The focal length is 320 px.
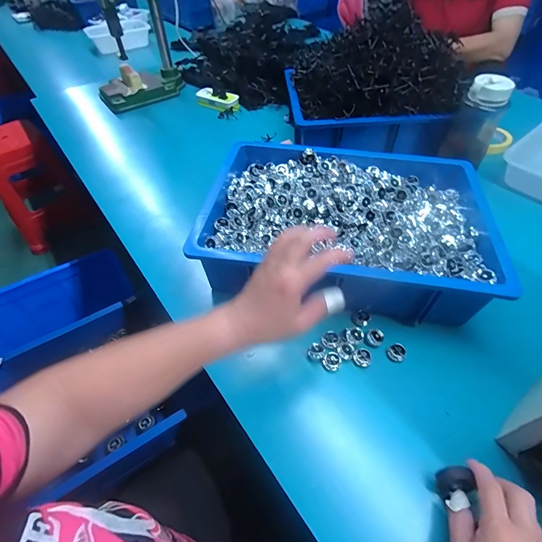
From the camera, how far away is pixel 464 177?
0.608 meters

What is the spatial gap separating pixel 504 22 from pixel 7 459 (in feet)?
5.784

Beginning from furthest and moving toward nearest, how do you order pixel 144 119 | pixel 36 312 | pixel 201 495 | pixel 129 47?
1. pixel 129 47
2. pixel 36 312
3. pixel 144 119
4. pixel 201 495

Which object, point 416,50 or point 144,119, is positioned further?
point 144,119

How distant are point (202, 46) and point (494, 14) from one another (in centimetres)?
122.2

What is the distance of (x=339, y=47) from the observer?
723mm

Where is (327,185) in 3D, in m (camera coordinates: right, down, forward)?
(0.102, -0.154, 0.577)

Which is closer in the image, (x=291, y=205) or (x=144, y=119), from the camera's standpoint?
(x=291, y=205)

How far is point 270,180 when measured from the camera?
0.633 m

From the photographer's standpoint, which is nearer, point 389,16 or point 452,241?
point 452,241

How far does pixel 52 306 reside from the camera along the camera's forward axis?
48.11 inches

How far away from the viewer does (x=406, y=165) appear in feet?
2.088

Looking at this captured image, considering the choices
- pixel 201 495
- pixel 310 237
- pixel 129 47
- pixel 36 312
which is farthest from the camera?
pixel 129 47

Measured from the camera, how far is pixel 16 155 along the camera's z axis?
157.5 cm

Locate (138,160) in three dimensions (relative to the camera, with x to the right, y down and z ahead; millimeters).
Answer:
(-366, -307, 886)

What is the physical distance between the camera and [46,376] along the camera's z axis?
315 millimetres

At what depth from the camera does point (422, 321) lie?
491 mm

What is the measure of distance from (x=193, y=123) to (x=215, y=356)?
0.874 metres

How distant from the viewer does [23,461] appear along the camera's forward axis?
0.247m

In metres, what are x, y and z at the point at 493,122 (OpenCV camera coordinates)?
(0.485, -0.323, 0.696)

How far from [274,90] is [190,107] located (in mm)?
281

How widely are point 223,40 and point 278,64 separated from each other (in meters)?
0.446

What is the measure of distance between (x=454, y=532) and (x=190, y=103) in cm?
118.9
